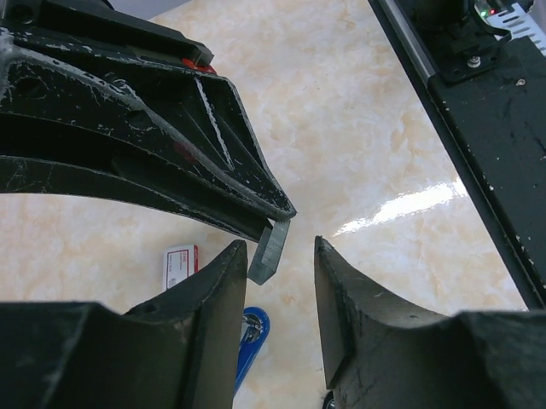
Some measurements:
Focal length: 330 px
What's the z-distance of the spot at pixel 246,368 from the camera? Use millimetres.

The depth is 328 millimetres.

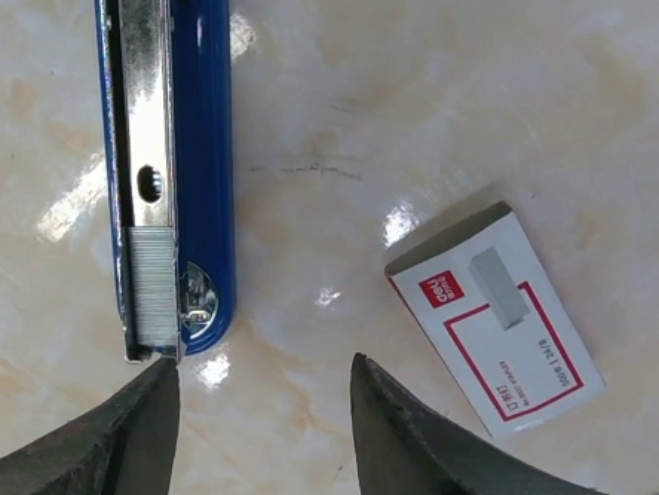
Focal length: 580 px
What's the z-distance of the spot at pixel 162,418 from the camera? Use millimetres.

The depth is 118 millimetres.

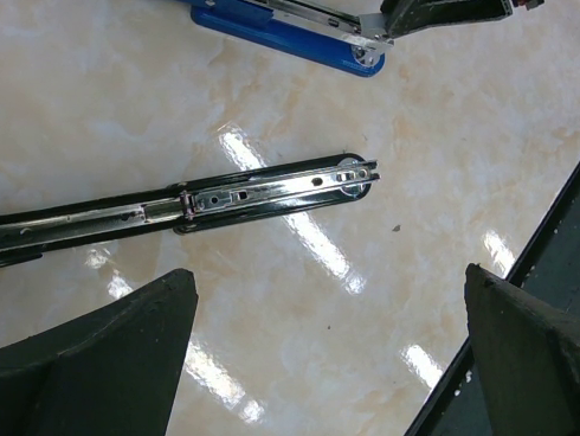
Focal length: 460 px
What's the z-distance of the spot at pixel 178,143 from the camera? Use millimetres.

The depth is 301 millimetres.

